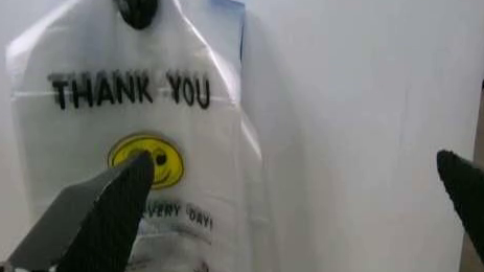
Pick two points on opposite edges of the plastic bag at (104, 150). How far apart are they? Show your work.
True size ≈ 30.3 cm
Opposite edges: (23, 165), (249, 124)
Size in the image = √((249 − 23)² + (165 − 124)²) = 230 px
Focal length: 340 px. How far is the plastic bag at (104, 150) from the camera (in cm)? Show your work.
Depth = focal length × true size ÷ size in the image = 340 × 30.3 ÷ 230 = 44.8 cm
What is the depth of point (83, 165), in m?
0.475
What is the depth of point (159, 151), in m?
0.494
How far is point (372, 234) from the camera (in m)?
0.565
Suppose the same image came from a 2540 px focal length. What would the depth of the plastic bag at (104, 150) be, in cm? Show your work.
Depth = focal length × true size ÷ size in the image = 2540 × 30.3 ÷ 230 = 334.6 cm
